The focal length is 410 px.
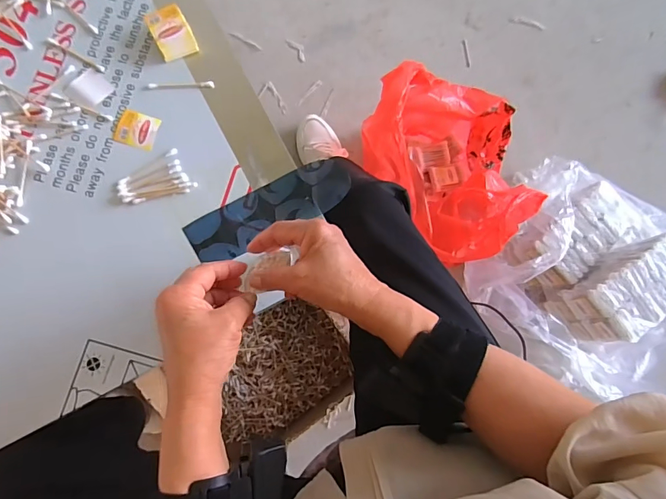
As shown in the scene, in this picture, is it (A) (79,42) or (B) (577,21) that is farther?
(B) (577,21)

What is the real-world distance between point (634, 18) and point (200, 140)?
1167mm

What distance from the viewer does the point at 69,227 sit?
1.500 feet

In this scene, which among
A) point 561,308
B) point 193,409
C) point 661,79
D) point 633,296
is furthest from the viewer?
point 661,79

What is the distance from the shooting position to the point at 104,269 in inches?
18.20

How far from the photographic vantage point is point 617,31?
1025 mm

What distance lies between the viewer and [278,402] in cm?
80.1

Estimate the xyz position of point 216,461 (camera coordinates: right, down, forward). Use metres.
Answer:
(-0.085, 0.154, 0.290)

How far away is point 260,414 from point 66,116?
24.12 inches

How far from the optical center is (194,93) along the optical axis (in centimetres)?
48.5

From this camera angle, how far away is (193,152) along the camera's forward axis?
0.472 meters

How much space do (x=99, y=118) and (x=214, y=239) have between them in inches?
7.51

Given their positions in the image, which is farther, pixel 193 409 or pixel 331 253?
pixel 331 253

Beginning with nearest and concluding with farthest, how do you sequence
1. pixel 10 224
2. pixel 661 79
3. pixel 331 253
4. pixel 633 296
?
1. pixel 331 253
2. pixel 10 224
3. pixel 633 296
4. pixel 661 79

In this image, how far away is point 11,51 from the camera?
480 millimetres

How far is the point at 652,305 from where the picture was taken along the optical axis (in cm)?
69.6

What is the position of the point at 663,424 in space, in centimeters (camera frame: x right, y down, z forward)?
(20.6, 10.9, 24.4)

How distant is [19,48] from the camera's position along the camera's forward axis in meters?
0.481

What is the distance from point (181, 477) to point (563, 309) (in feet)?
2.579

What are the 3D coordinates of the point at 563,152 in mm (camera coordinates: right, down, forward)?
(540, -225, 951)

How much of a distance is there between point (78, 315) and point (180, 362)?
238 mm

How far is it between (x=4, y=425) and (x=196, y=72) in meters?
0.450
